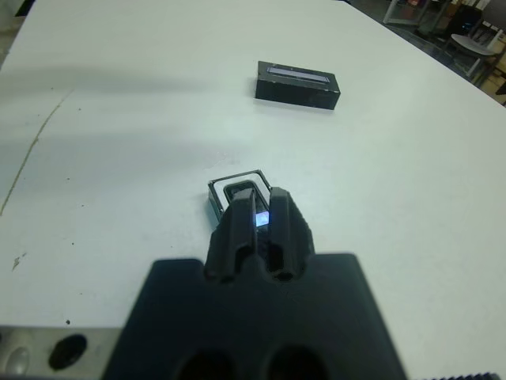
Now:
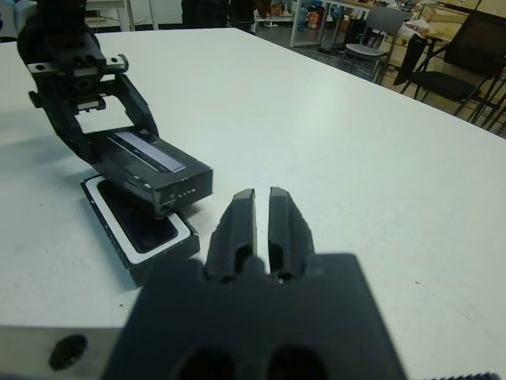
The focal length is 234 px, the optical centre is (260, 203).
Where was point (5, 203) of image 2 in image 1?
[128, 181]
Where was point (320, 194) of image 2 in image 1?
[441, 245]
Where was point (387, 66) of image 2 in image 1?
[492, 69]
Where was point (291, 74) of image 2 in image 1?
[407, 72]
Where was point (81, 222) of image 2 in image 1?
[201, 221]
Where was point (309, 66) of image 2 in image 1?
[427, 66]
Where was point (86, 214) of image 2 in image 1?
[205, 213]
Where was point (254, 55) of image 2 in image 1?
[365, 41]
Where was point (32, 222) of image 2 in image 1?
[156, 210]
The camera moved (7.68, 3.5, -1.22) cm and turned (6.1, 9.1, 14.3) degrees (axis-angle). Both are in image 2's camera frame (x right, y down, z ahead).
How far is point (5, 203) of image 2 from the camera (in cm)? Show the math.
In image 1: (128, 181)
Lens distortion: too large to triangulate
Estimated depth ≈ 19.7 cm
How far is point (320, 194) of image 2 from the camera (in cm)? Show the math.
In image 1: (441, 245)
Lens distortion: small
Corrected for the turn = (441, 245) rotated by (-6.1, -9.1, -14.3) degrees = (397, 227)
Disparity in x = 397 - 320 = 77 px
Pixels from centre = 397 - 260 = 137 px
Depth = (focal length × move right - pixels from centre × move ahead) / disparity = (234 × 7.68 - 137 × (-1.22)) / 77 = (1797.12 - (-167.14)) / 77 = 1964.26 / 77 = 25.5 cm
